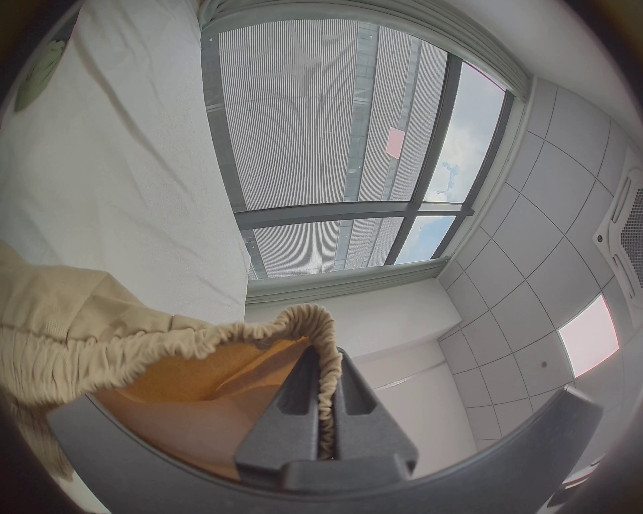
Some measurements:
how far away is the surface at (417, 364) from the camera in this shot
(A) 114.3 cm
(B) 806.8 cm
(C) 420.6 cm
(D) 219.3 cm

(D)

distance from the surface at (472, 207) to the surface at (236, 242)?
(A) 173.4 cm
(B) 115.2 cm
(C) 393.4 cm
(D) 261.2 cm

(D)

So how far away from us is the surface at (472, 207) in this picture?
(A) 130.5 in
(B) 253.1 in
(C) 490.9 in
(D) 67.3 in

(D)

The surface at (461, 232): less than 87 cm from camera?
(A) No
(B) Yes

(A)

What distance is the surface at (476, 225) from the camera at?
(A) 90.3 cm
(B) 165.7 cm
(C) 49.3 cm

(B)

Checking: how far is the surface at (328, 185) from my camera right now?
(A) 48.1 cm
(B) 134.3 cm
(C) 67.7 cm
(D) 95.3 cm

(B)

